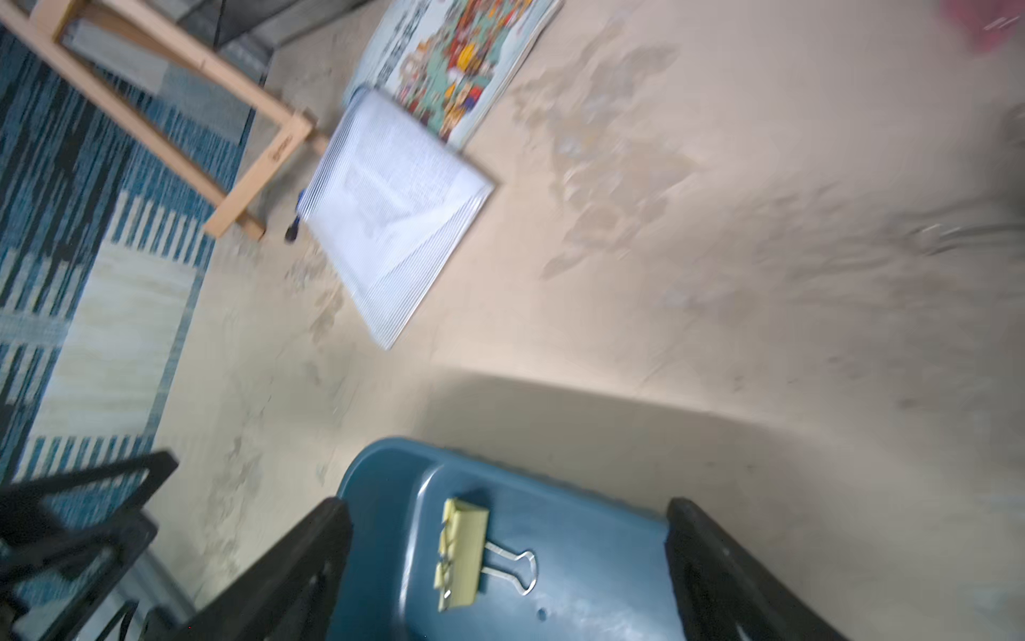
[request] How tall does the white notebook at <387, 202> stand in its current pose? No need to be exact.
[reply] Its top is 2cm up.
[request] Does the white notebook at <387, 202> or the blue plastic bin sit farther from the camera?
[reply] Probably the white notebook.
